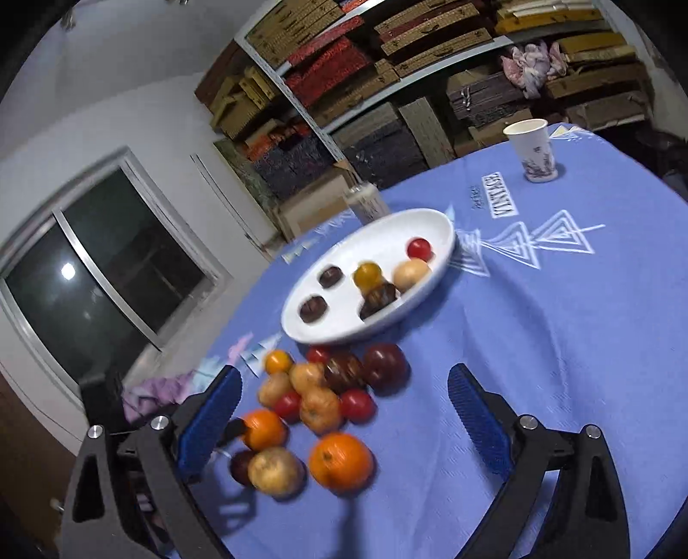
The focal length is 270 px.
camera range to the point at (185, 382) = 79.5 cm.
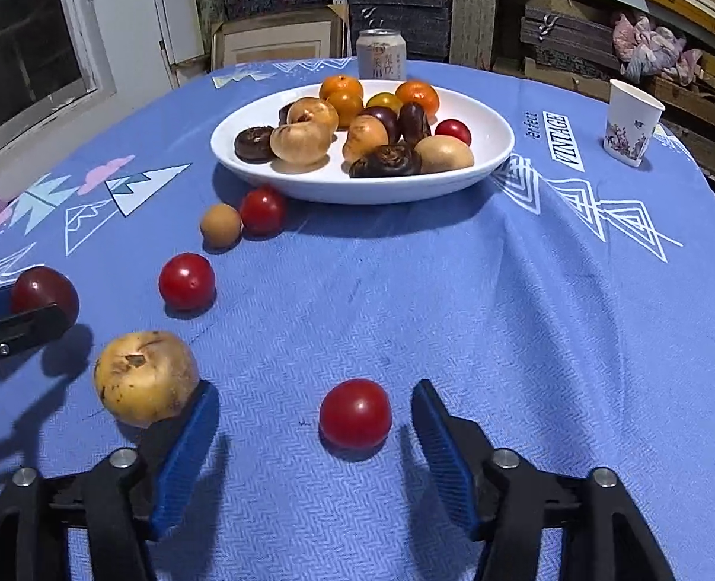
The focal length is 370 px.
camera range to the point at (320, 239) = 22.8 cm.
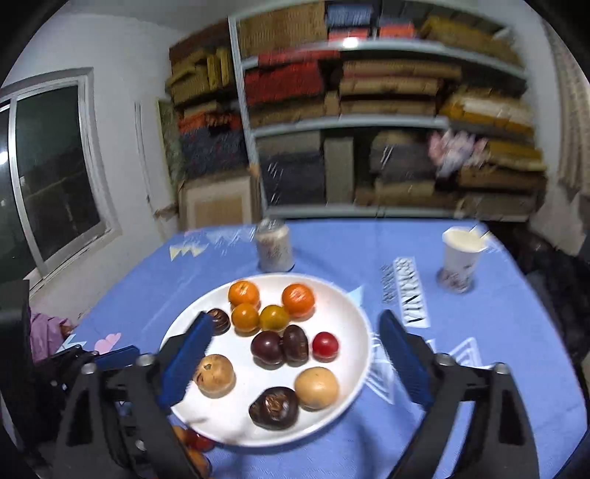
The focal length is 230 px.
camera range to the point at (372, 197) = 123.9 cm.
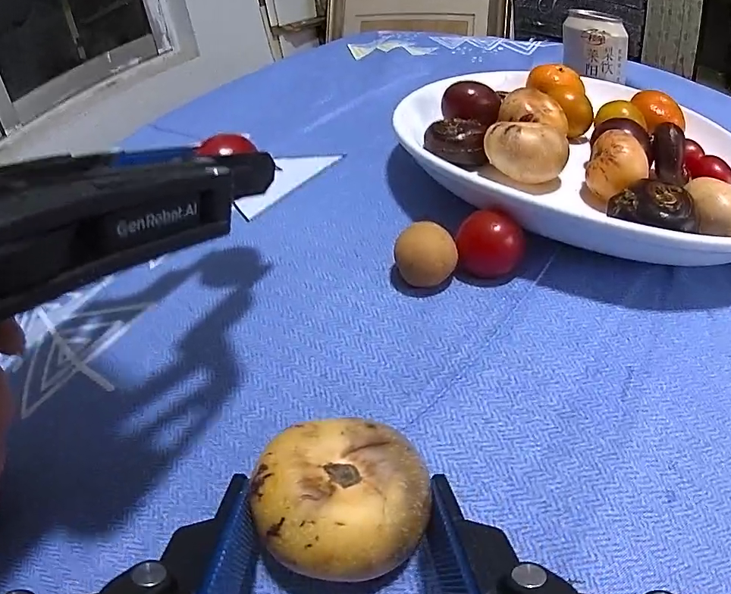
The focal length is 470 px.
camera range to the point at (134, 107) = 118.4 cm.
